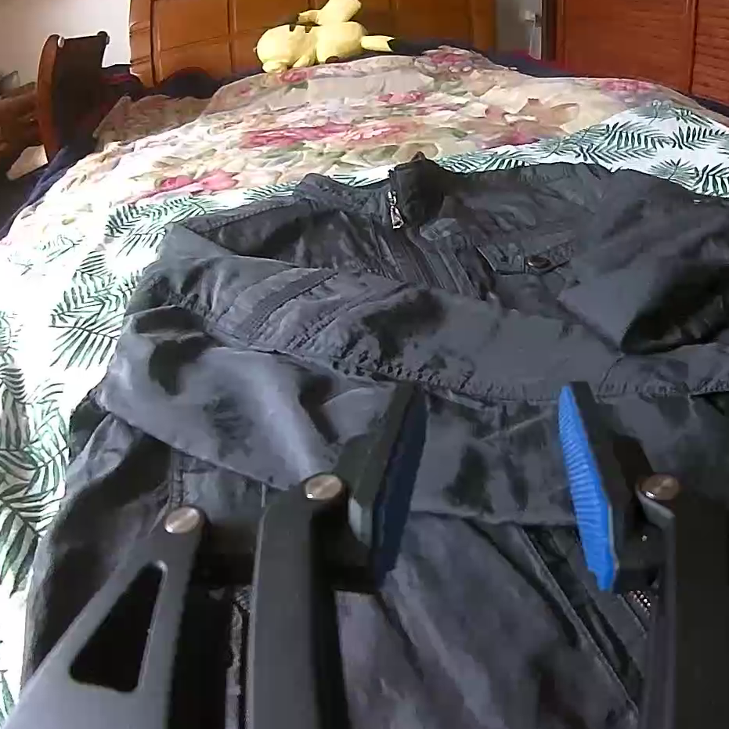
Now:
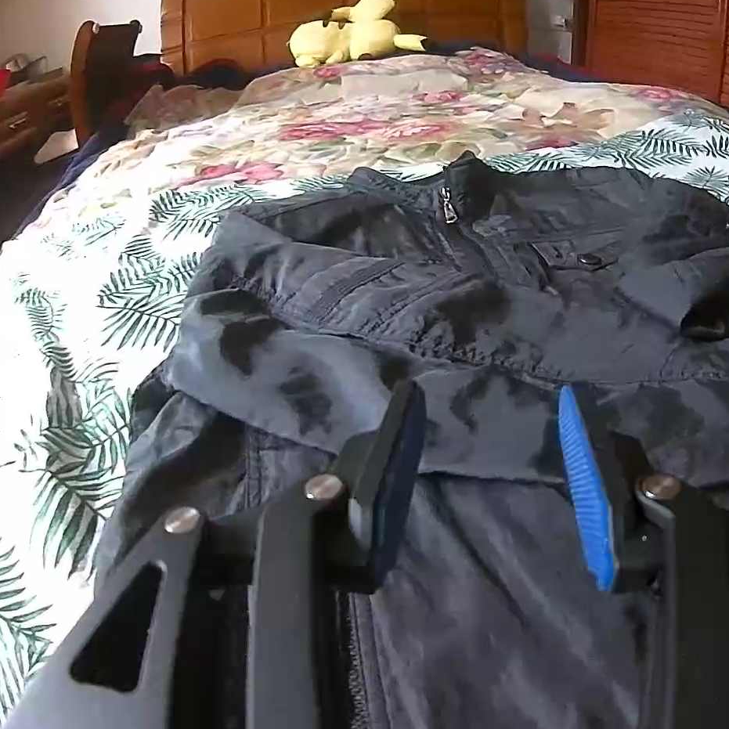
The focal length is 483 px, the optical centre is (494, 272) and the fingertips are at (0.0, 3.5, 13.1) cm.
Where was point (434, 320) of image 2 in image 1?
[359, 334]
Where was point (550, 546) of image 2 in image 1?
[456, 586]
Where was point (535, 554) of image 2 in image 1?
[439, 594]
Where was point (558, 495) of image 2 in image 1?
[470, 528]
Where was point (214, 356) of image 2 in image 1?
[143, 376]
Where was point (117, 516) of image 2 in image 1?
[49, 538]
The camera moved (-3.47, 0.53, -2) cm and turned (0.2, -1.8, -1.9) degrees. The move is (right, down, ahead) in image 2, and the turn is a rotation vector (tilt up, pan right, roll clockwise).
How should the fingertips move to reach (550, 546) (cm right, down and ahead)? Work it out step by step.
Match in image 1: (456, 586)
Lens distortion: too large to triangulate
Estimated depth ≈ 16.7 cm
Right of the camera ≈ 2.2 cm
Down from the camera ≈ 10.8 cm
From the fingertips = (right, down, depth) − fingertips = (2.2, 10.8, 16.7) − (0.0, 3.5, 13.1) = (2.2, 7.3, 3.6) cm
Between the fingers? no
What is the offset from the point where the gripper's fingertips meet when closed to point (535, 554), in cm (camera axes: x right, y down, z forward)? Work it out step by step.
Match in image 1: (439, 594)
Lens distortion: too large to triangulate
Estimated depth ≈ 16.4 cm
Right of the camera ≈ 1.6 cm
Down from the camera ≈ 11.0 cm
From the fingertips = (right, down, depth) − fingertips = (1.6, 11.0, 16.4) − (0.0, 3.5, 13.1) = (1.6, 7.5, 3.3) cm
Between the fingers? no
